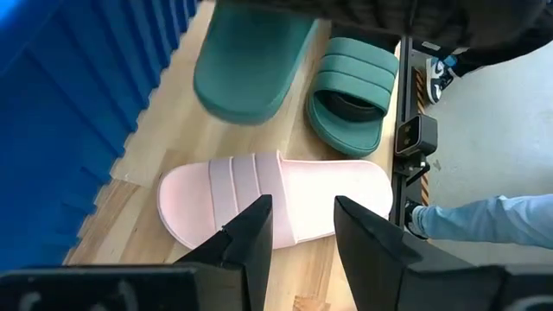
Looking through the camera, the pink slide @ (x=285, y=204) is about 253mm away.
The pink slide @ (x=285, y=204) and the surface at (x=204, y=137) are 136mm apart.
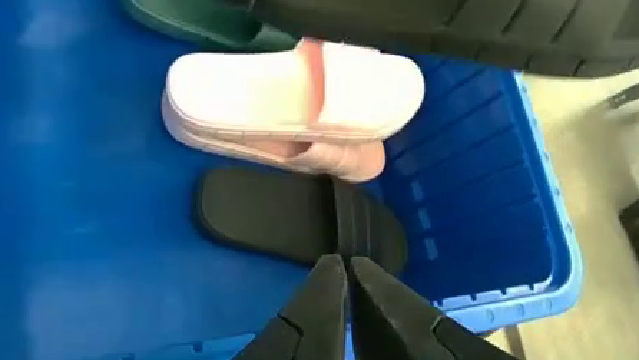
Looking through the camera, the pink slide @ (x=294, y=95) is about 436mm away.
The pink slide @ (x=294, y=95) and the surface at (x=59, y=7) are 237mm apart.
